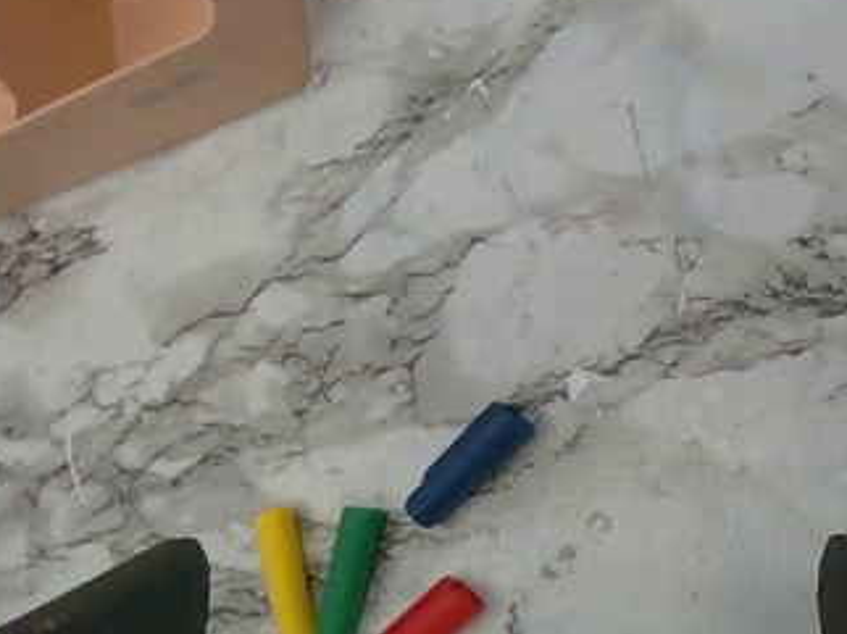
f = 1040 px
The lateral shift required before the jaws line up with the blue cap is 0.8 centimeters to the left.
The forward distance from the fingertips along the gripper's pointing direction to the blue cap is 9.0 centimeters.
